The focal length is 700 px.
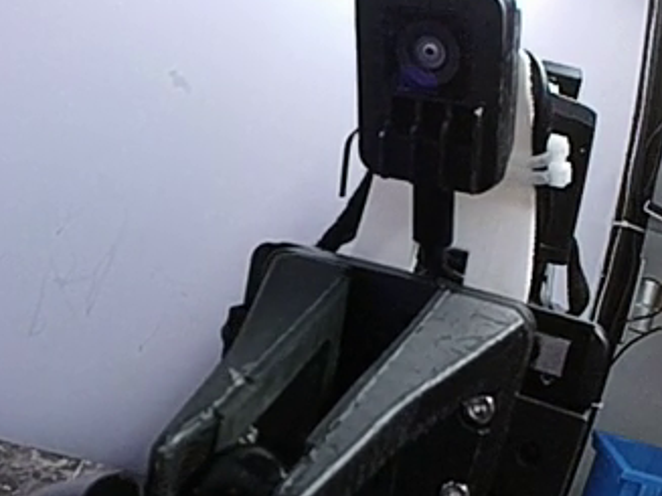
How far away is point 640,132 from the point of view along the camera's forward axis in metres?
0.73

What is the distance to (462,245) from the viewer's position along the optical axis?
7.09 inches

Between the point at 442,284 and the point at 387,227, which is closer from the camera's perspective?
the point at 442,284

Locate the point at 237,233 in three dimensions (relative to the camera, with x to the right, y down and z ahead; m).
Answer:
(-0.094, -0.014, 0.704)

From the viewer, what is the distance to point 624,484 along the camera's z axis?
2.169ft

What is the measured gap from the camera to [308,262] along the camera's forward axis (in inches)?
6.74

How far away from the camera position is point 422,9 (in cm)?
14.9

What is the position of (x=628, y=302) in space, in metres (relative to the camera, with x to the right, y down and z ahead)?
(0.339, 0.052, 0.743)

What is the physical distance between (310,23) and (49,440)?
0.53 metres

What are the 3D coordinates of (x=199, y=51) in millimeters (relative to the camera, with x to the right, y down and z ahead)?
(-128, -203, 688)

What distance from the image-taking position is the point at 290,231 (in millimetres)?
710

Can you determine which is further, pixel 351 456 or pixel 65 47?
pixel 65 47

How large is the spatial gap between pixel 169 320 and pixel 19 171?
0.738 feet

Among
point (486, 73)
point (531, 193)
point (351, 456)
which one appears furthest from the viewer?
point (531, 193)

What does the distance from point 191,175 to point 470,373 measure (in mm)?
591

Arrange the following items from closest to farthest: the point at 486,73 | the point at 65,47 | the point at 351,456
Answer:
the point at 351,456, the point at 486,73, the point at 65,47

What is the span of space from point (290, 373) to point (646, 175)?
27.88 inches

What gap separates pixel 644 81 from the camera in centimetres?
73.8

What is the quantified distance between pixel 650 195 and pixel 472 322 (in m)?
0.68

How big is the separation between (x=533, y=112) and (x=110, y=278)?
59.4 cm

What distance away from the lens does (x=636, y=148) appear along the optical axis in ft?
2.42

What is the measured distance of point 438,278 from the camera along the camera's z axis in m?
0.18

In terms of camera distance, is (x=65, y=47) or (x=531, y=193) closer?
(x=531, y=193)
